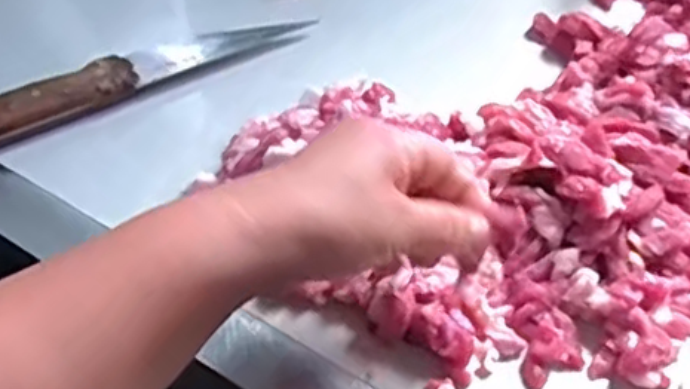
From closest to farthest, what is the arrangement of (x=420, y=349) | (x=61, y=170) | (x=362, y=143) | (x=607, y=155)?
(x=362, y=143) → (x=420, y=349) → (x=607, y=155) → (x=61, y=170)

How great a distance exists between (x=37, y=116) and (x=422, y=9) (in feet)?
0.892

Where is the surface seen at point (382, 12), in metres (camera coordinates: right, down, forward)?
(0.026, -0.128, 0.622)

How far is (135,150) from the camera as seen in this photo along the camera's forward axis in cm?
57.1

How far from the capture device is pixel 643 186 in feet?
1.586

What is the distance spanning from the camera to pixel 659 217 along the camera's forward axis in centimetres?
47.5

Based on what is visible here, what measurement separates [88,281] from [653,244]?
0.964ft

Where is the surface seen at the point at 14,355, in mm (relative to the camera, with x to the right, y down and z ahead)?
(-114, 55, 301)

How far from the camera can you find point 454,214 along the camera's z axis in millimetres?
388

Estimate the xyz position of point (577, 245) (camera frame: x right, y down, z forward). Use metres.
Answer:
(0.124, 0.027, 0.467)

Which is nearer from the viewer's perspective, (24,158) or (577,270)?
(577,270)

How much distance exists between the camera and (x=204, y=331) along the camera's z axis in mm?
357

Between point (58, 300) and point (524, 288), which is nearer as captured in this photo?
point (58, 300)

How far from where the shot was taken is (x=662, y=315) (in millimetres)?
457

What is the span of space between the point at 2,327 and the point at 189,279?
6.8 centimetres

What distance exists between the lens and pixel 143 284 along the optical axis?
12.85 inches

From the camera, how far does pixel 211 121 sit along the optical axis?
582 millimetres

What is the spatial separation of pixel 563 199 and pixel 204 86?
9.65 inches

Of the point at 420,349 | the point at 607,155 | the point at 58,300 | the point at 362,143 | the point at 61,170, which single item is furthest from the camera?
the point at 61,170

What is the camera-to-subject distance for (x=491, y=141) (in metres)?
0.512

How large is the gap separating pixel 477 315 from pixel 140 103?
0.258 meters

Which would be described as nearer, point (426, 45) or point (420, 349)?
point (420, 349)

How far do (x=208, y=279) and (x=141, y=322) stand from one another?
0.030 metres
